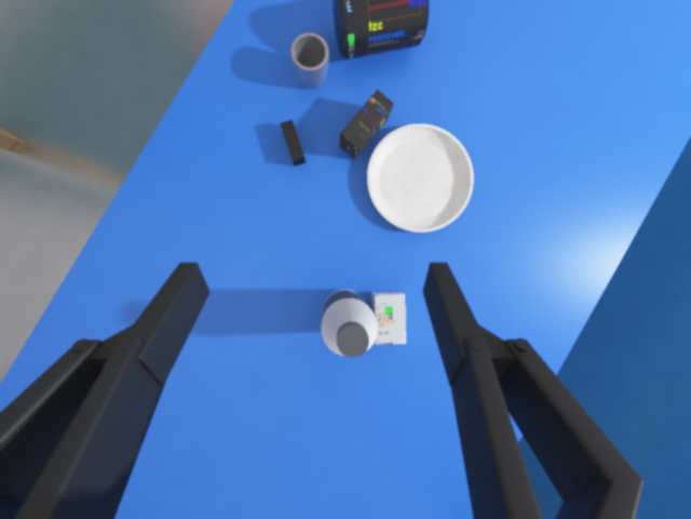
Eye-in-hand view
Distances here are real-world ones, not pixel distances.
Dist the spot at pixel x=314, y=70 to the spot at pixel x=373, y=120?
approximately 9.5 cm
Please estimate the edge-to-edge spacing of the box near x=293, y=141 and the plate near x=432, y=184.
approximately 8.8 cm
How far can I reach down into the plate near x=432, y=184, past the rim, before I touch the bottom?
approximately 1.4 cm
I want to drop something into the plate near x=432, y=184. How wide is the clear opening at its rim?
approximately 14.4 cm
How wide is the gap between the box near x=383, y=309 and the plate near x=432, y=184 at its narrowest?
approximately 8.7 cm
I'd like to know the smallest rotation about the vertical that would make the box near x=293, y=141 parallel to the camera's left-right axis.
approximately 72 degrees
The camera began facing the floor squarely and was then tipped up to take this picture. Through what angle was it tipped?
approximately 3 degrees
